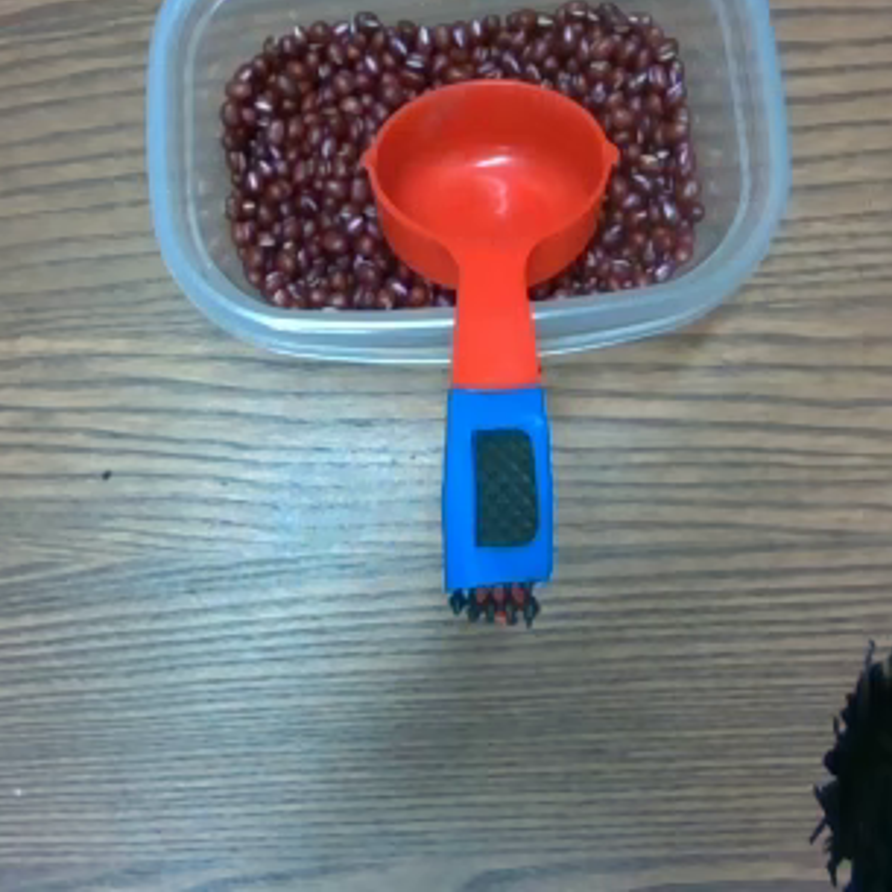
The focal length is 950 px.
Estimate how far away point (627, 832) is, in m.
0.28
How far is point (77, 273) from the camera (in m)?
0.31
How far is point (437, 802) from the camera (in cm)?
28.2
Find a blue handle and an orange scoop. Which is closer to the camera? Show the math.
Blue handle: at (495, 492), depth ≈ 20.0 cm
Orange scoop: at (489, 159), depth ≈ 28.4 cm
Compare the depths: 20.0 < 28.4
Closer: blue handle
